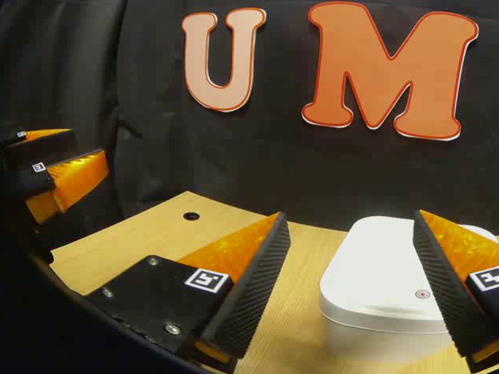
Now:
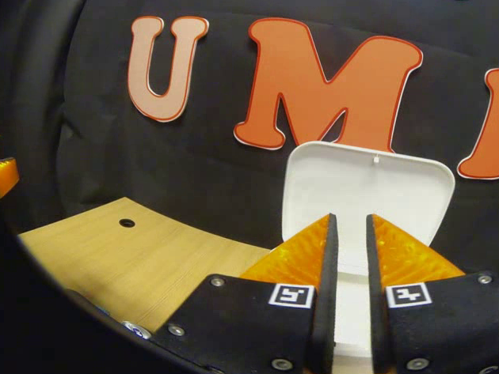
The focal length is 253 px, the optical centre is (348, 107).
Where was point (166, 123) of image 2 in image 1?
[231, 113]
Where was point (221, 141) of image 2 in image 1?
[289, 124]
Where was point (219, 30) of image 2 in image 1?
[276, 18]
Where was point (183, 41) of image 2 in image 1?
[241, 32]
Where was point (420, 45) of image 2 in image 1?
[474, 18]
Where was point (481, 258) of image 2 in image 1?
out of view
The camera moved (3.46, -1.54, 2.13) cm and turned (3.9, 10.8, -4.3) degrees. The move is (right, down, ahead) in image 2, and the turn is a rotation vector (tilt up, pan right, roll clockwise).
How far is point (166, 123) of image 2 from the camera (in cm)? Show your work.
Same point in image 1: (231, 113)
Lens distortion: too large to triangulate
Estimated depth ≈ 44.4 cm
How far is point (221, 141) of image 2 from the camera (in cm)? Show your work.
Same point in image 1: (289, 124)
Lens distortion: too large to triangulate
Estimated depth ≈ 44.3 cm
